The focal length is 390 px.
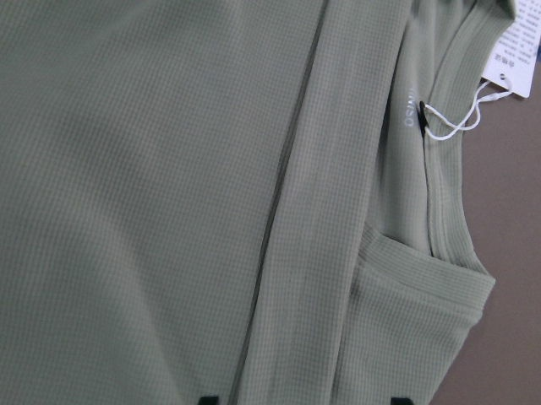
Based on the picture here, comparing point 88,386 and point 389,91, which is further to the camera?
point 389,91

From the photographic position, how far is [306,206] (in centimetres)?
19.4

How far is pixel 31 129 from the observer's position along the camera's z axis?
0.173 meters

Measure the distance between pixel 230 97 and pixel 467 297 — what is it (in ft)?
0.509

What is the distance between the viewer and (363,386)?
0.187 metres

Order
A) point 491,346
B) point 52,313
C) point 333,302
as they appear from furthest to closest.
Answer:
1. point 491,346
2. point 333,302
3. point 52,313

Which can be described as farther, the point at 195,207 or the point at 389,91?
the point at 389,91

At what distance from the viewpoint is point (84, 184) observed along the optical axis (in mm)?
174

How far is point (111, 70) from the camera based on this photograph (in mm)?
184

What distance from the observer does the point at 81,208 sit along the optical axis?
0.171 m

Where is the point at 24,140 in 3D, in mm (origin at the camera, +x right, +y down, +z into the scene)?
(-108, -27, 171)

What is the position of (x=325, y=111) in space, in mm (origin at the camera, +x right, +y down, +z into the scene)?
(28, -46, 202)

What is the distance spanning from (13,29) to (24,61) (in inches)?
0.63

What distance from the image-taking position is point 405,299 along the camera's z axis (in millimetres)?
193

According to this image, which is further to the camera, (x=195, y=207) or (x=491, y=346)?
(x=491, y=346)

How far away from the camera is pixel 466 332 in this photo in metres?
0.196

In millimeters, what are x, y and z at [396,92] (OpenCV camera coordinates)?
(67, -59, 211)

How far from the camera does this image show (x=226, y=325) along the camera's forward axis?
0.587ft

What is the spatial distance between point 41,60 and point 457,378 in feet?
0.844

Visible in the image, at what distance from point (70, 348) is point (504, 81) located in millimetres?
267

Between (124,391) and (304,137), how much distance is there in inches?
5.57

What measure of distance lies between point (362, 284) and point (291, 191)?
0.058 meters

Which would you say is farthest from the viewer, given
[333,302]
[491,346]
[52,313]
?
[491,346]
